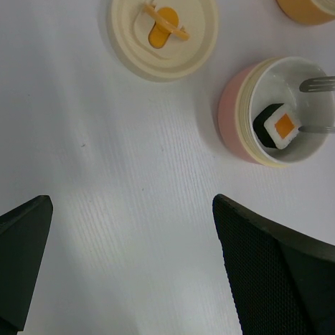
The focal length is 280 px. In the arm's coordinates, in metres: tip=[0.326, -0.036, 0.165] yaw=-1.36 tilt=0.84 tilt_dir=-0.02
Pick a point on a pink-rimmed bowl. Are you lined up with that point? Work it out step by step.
Pink-rimmed bowl: pixel (231, 115)
Where the gripper would land if lowered straight down: (97, 177)
Gap right in the image ≈ 0.135 m
Gap up in the image ≈ 0.062 m
Image right, in the arm's axes = (cos(yaw), sin(yaw)) = (cos(-1.36), sin(-1.36)) = (0.209, -0.978)
Image up, in the arm's axes = (-sin(yaw), cos(yaw)) = (0.978, 0.209)
Move = gap right × image right + gap up × image up = 0.135 × (0.209, -0.978) + 0.062 × (0.978, 0.209) = (0.089, -0.119) m
Target = tip + move = (0.326, -0.036) + (0.089, -0.119) = (0.415, -0.155) m
Distance to move = √(0.089² + (-0.119)²) = 0.149 m
Lined up (within 0.02 m)? 0.149 ≥ 0.02, so no
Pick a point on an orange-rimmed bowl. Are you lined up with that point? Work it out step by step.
Orange-rimmed bowl: pixel (307, 8)
Where the gripper would land if lowered straight down: (97, 177)
Gap right in the image ≈ 0.226 m
Gap up in the image ≈ 0.181 m
Image right, in the arm's axes = (cos(yaw), sin(yaw)) = (cos(-1.36), sin(-1.36)) = (0.209, -0.978)
Image up, in the arm's axes = (-sin(yaw), cos(yaw)) = (0.978, 0.209)
Move = gap right × image right + gap up × image up = 0.226 × (0.209, -0.978) + 0.181 × (0.978, 0.209) = (0.224, -0.183) m
Target = tip + move = (0.326, -0.036) + (0.224, -0.183) = (0.550, -0.219) m
Distance to move = √(0.224² + (-0.183)²) = 0.289 m
Lined up (within 0.02 m)? 0.289 ≥ 0.02, so no
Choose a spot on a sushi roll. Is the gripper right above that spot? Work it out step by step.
Sushi roll: pixel (278, 126)
Where the gripper would land if lowered straight down: (97, 177)
Gap right in the image ≈ 0.193 m
Gap up in the image ≈ 0.053 m
Image right, in the arm's axes = (cos(yaw), sin(yaw)) = (cos(-1.36), sin(-1.36)) = (0.209, -0.978)
Image up, in the arm's axes = (-sin(yaw), cos(yaw)) = (0.978, 0.209)
Move = gap right × image right + gap up × image up = 0.193 × (0.209, -0.978) + 0.053 × (0.978, 0.209) = (0.092, -0.178) m
Target = tip + move = (0.326, -0.036) + (0.092, -0.178) = (0.418, -0.214) m
Distance to move = √(0.092² + (-0.178)²) = 0.200 m
Lined up (within 0.02 m)? 0.200 ≥ 0.02, so no
